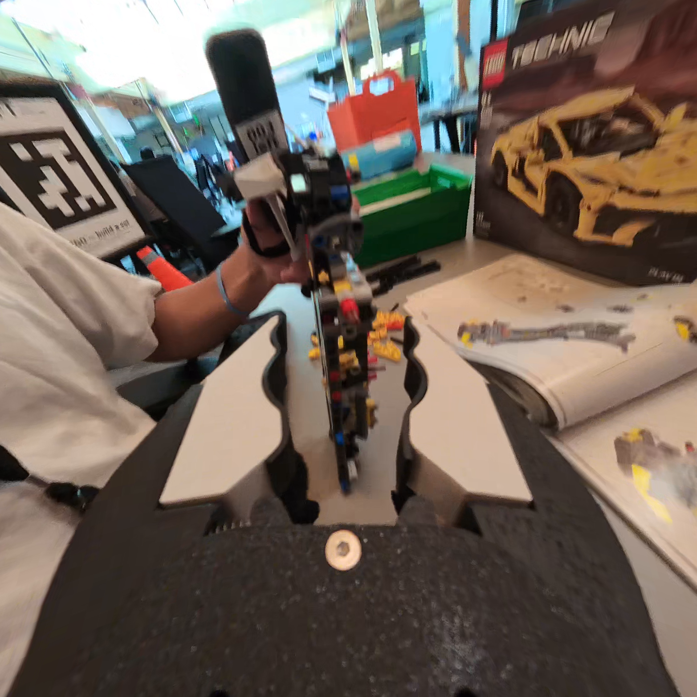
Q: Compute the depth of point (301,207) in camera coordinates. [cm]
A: approx. 13.3 centimetres
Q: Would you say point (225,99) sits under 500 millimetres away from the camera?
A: yes
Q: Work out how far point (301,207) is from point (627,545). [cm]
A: approx. 26.7 centimetres
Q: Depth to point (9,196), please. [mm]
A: approx. 497 millimetres
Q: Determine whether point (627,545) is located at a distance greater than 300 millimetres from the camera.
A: no
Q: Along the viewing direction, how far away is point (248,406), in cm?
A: approx. 8.3 centimetres
